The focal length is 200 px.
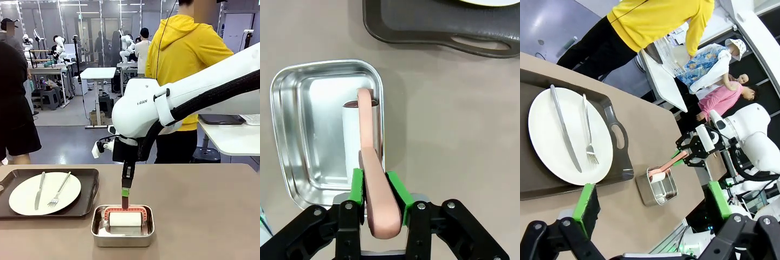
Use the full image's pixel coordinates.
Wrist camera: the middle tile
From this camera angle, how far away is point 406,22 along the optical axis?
21.9 cm

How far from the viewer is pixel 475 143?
0.856ft

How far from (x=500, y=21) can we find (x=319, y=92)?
0.881 feet

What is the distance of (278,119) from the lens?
20.3 cm

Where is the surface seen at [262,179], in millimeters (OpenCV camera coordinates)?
(-221, 87, 285)

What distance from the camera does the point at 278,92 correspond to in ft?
0.649

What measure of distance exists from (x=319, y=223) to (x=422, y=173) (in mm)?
204

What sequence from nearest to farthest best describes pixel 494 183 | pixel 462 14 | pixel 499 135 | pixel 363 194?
pixel 363 194
pixel 462 14
pixel 499 135
pixel 494 183

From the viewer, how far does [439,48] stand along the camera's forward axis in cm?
23.1

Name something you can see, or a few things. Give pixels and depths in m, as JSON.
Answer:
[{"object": "pan", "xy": [309, 135], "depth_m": 0.259}]

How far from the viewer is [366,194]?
0.124 m

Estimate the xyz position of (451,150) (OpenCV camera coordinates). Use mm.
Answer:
(86, 28, 264)

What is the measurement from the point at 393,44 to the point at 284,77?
0.137m

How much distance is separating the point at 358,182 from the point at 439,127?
0.160 m

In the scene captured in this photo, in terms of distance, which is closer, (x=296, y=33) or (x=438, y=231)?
(x=438, y=231)

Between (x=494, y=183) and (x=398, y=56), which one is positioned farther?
(x=494, y=183)

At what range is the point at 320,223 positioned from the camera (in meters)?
0.088

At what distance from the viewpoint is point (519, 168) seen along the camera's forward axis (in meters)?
0.270
